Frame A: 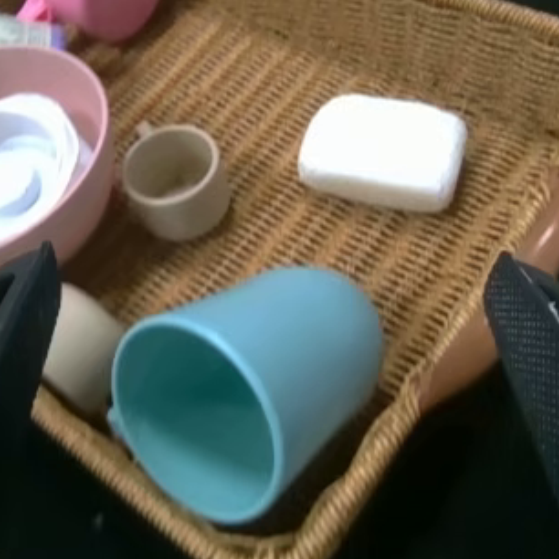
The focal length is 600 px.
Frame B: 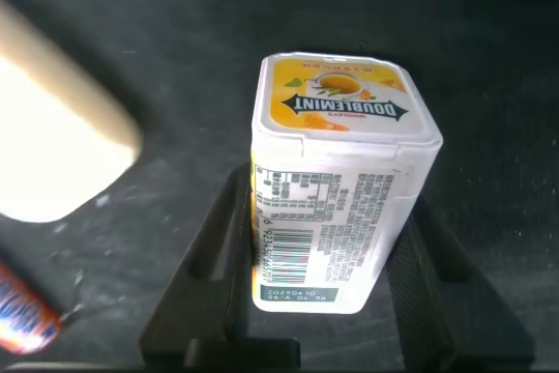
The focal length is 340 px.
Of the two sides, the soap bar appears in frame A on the right.
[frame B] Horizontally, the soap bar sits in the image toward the left.
